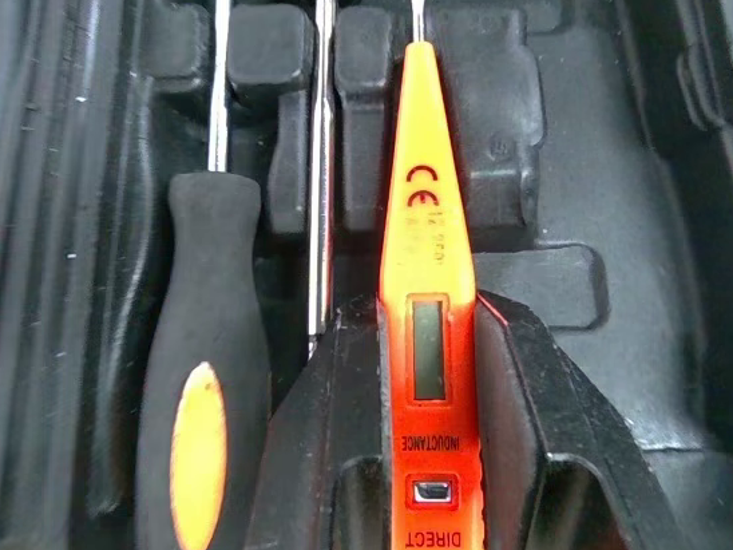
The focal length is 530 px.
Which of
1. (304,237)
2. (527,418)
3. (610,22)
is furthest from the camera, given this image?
(610,22)

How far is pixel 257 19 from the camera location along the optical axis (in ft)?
0.374

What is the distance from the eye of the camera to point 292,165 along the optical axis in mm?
109

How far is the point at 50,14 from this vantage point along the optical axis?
0.110 m

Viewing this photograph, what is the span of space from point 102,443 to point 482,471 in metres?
0.066

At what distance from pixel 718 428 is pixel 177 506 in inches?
4.11

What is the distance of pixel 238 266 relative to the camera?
100 mm

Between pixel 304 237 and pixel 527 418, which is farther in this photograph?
pixel 304 237

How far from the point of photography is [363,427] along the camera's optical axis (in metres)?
0.062

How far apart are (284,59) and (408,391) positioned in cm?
7.3

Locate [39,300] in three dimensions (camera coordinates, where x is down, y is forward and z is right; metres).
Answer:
(0.005, 0.097, -0.059)

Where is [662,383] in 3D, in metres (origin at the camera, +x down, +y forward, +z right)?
(0.023, 0.110, 0.063)

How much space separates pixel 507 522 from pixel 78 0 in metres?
0.127

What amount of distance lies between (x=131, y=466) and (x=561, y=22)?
0.139 meters

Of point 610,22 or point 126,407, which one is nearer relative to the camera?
point 126,407

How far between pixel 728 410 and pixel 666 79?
0.239ft

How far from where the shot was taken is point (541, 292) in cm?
11.5

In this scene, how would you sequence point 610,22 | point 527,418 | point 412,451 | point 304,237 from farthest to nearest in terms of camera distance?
point 610,22, point 304,237, point 412,451, point 527,418

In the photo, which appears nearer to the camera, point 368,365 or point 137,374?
point 368,365

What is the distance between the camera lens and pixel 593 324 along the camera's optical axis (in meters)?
0.113

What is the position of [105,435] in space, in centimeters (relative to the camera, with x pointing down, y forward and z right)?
(2.8, 9.3, -4.6)

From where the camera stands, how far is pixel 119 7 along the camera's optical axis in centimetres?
11.0

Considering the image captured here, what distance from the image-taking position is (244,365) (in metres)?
0.094
